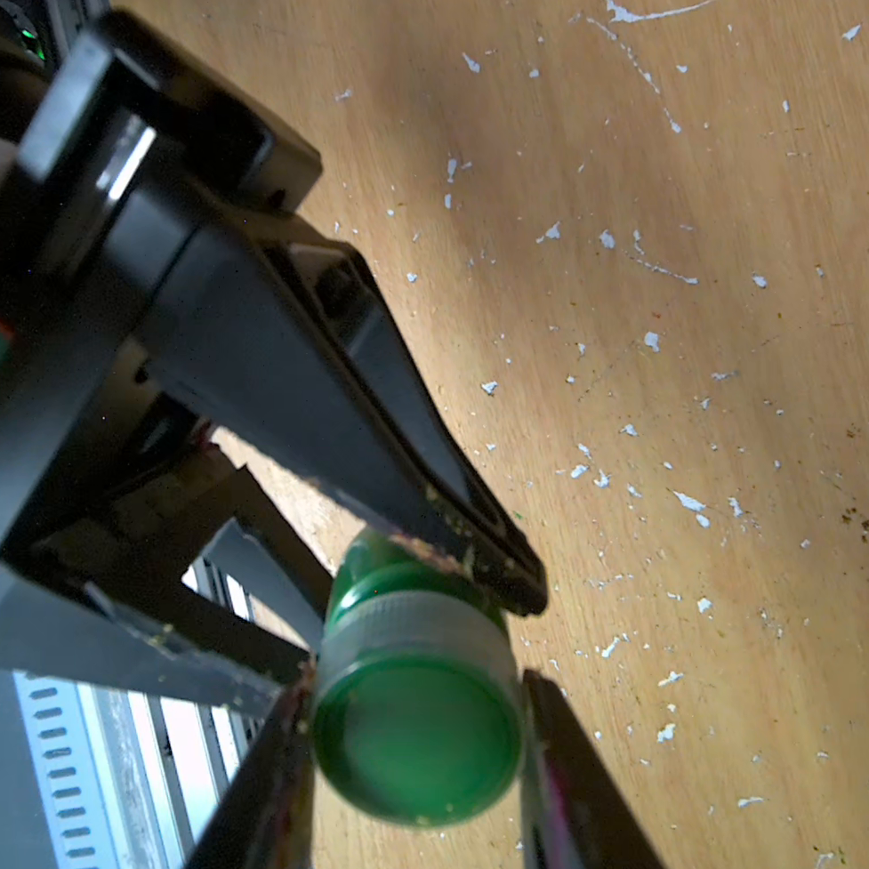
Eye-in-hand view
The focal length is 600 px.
The planar move that aligns the end effector with the paint jar is 3 mm to the right and 15 mm up.
